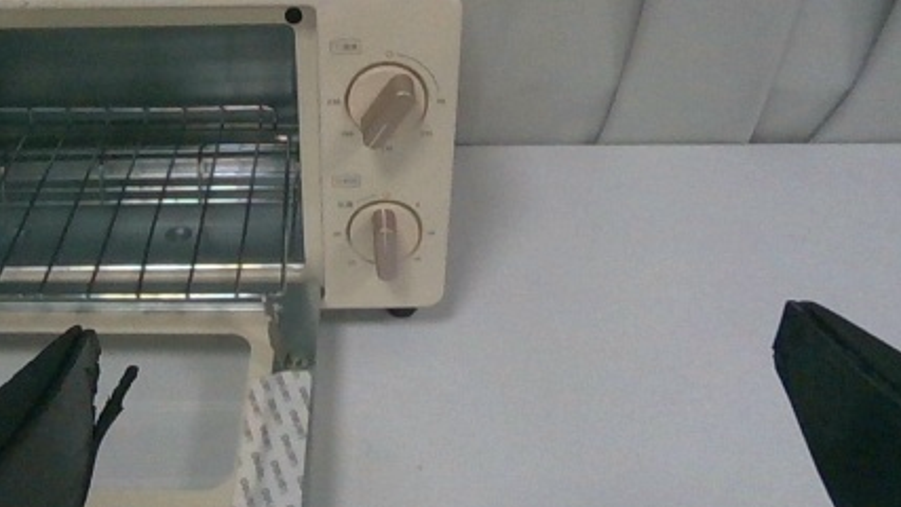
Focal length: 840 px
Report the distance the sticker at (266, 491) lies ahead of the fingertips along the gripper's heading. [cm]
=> The sticker at (266, 491) lies ahead of the gripper tips, along the gripper axis, by 15.1cm.
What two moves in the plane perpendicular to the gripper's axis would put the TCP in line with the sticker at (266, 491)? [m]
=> Aligning the claw with the sticker at (266, 491) in the gripper frame takes 0.037m left and 0.227m down.
